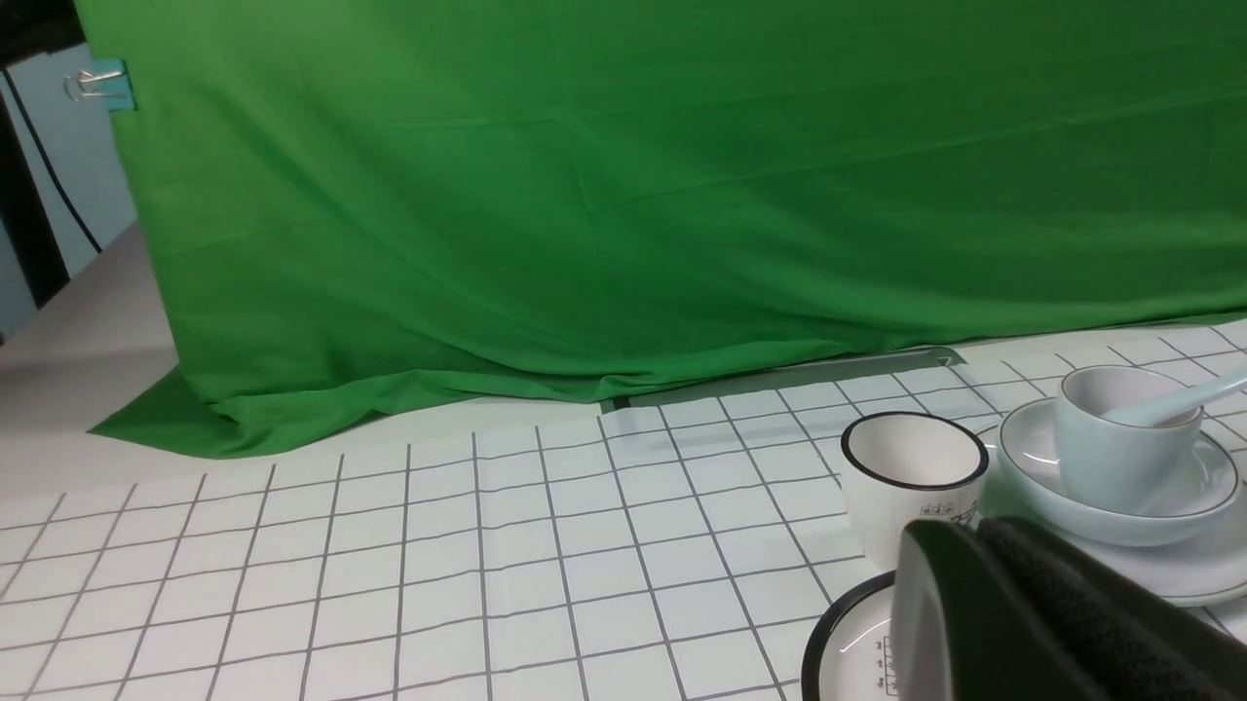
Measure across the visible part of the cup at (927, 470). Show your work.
Actual size ≈ 8.0 cm
Edges: (848, 506), (983, 445)
Size in the image = √((983 − 848)² + (506 − 445)²) = 148 px
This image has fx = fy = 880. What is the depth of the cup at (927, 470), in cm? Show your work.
Depth = focal length × actual size / size in the image = 880 × 8.0 / 148 = 47.6 cm
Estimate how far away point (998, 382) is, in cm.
68.9
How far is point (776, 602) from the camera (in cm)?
49.3
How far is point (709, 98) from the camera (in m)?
0.64
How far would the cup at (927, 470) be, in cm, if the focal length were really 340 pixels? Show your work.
Depth = focal length × actual size / size in the image = 340 × 8.0 / 148 = 18.4 cm
